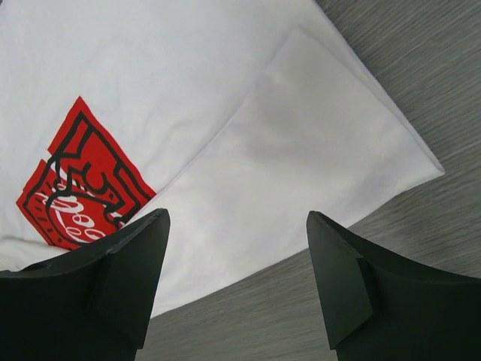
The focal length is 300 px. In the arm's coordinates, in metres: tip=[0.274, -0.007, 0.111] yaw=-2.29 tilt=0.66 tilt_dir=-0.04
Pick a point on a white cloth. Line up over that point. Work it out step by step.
White cloth: pixel (244, 110)
Where the gripper would land: (292, 162)
Gap right in the picture: about -0.040 m
Gap up in the picture: about 0.037 m
Picture right, in the arm's axes = (cos(yaw), sin(yaw)) = (cos(-2.29), sin(-2.29)) = (-0.659, -0.752)
Picture up, in the arm's axes = (-sin(yaw), cos(yaw)) = (0.752, -0.659)
Move = gap right * picture right + gap up * picture up = -0.040 * (-0.659, -0.752) + 0.037 * (0.752, -0.659) = (0.054, 0.006) m
New position = tip + move = (0.274, -0.007) + (0.054, 0.006) = (0.328, -0.001) m
Distance to move = sqrt(0.054^2 + 0.006^2) = 0.054 m
Lined up already (within 0.02 m)? 0.054 >= 0.02, so no
